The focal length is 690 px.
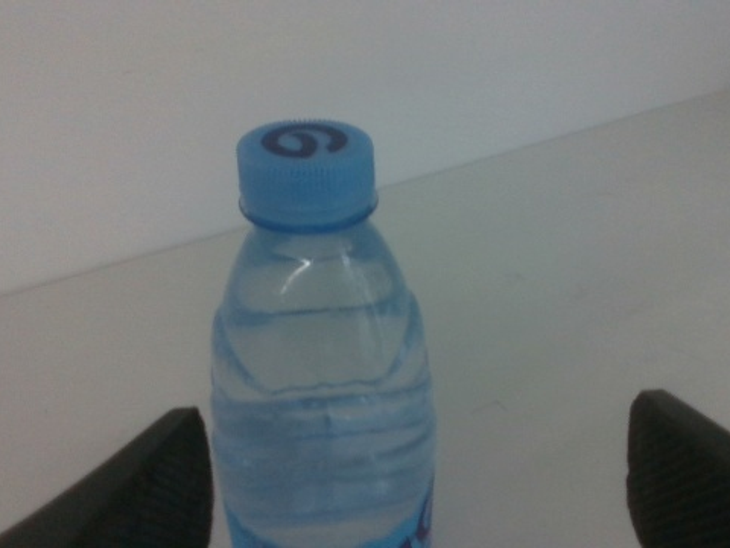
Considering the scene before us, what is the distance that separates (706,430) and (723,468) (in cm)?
1.2

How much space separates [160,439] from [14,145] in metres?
0.311

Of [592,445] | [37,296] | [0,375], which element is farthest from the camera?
[37,296]

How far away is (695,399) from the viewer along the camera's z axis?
1.106 feet

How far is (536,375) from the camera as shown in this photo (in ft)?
1.175

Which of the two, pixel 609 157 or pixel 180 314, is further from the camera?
pixel 609 157

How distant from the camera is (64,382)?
0.365 m

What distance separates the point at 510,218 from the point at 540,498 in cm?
25.9

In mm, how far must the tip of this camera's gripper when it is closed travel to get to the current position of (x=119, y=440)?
249

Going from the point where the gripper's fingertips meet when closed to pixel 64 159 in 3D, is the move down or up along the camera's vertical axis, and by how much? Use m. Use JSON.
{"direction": "up", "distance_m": 0.092}

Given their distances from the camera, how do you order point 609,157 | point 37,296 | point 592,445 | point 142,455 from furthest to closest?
1. point 609,157
2. point 37,296
3. point 592,445
4. point 142,455

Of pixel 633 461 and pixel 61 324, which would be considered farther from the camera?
pixel 61 324

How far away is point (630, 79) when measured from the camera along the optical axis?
58.3cm

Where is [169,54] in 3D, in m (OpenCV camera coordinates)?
(-0.105, -0.119, 0.379)

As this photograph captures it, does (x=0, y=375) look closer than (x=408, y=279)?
Yes

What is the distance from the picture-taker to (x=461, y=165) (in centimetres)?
53.3

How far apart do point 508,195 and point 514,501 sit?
0.302m

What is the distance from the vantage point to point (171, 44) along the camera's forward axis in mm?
378

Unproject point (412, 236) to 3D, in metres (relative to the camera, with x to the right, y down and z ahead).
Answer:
(0.034, -0.026, 0.487)

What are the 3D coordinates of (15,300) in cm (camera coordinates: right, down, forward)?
(-20.8, 1.6, 42.5)

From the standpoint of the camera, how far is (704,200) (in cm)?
52.7

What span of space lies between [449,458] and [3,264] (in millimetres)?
263

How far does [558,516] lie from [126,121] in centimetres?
29.7

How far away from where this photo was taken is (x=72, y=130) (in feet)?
1.221

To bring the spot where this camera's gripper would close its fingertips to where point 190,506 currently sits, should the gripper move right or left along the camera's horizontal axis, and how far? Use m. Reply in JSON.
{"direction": "left", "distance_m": 0.037}

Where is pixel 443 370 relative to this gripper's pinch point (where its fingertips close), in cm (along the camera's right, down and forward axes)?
(3.2, 2.0, 24.4)

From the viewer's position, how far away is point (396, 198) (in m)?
0.517
